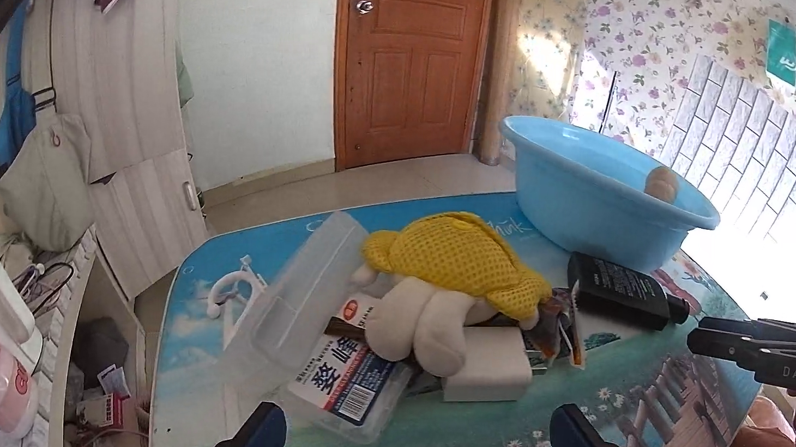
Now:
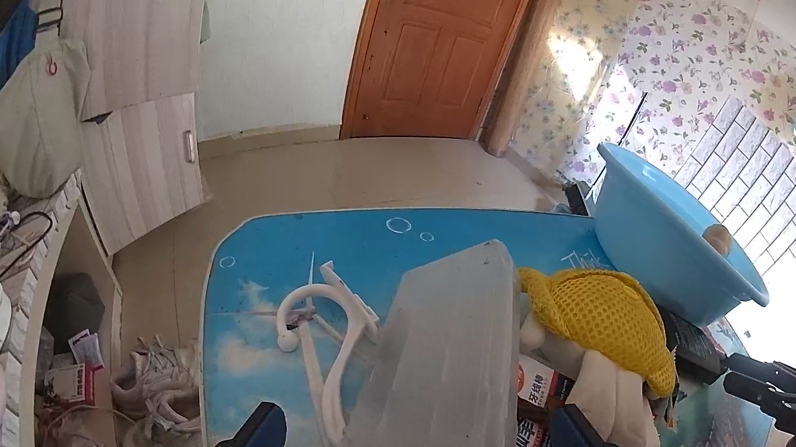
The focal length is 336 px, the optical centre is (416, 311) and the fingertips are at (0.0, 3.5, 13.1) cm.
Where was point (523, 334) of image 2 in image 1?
[354, 275]
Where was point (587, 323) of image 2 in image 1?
[402, 254]
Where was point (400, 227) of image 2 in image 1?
[316, 227]
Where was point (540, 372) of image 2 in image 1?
[373, 304]
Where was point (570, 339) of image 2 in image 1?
[392, 272]
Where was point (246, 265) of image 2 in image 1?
[200, 270]
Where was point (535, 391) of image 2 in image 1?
[364, 318]
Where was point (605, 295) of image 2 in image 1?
[424, 230]
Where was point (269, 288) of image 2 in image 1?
[212, 282]
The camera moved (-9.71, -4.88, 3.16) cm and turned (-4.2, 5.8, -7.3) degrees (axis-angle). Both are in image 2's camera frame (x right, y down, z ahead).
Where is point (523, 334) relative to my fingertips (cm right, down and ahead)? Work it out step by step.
In image 1: (354, 275)
Lens distortion: small
Corrected for the turn = (354, 275) rotated by (4.2, -5.8, 7.3) degrees = (324, 239)
Shift in x = 324 − 523 = -199 px
Pixels from centre = 324 − 416 = -92 px
Depth = (focal length × move right − pixels from centre × move ahead) ÷ shift = (336 × (-9.71) − (-92) × 3.16) ÷ (-199) = (-3262.56 − (-290.72)) ÷ (-199) = -2971.84 ÷ (-199) = 14.9 cm
Right of the camera ≈ 4.9 cm
Down from the camera ≈ 1.1 cm
From the fingertips = (right, down, depth) − fingertips = (4.9, 1.1, 14.9) − (0.0, 3.5, 13.1) = (4.9, -2.4, 1.8) cm
Is that point where the fingertips would close? no
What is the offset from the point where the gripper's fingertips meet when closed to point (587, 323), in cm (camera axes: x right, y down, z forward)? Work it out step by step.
In image 1: (402, 254)
Lens distortion: too large to triangulate
Depth by eye ≈ 13.8 cm
Right of the camera ≈ 7.7 cm
Down from the camera ≈ 0.5 cm
From the fingertips = (right, down, depth) − fingertips = (7.7, 0.5, 13.8) − (0.0, 3.5, 13.1) = (7.7, -3.0, 0.7) cm
Is that point where the fingertips would close? no
